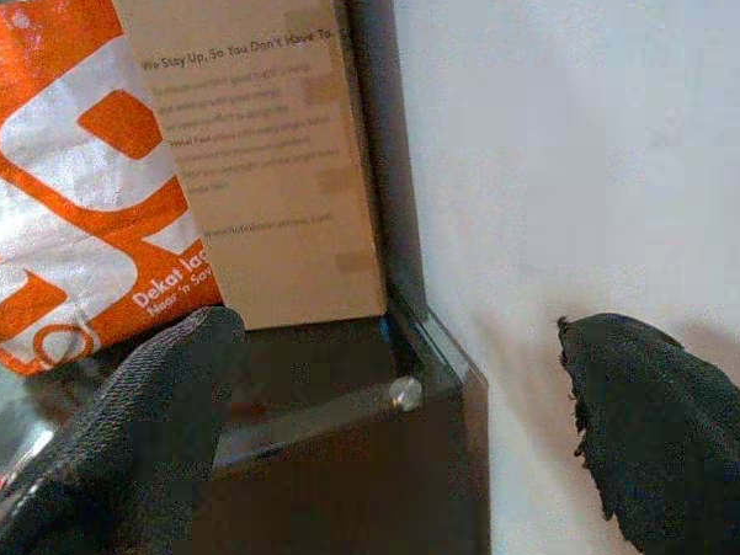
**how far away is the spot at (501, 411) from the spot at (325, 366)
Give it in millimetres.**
168

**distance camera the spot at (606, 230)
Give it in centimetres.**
22.7

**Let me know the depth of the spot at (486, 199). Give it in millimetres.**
341

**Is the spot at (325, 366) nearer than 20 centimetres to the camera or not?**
no

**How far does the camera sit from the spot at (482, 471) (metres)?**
0.514

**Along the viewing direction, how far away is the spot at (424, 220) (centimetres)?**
48.1

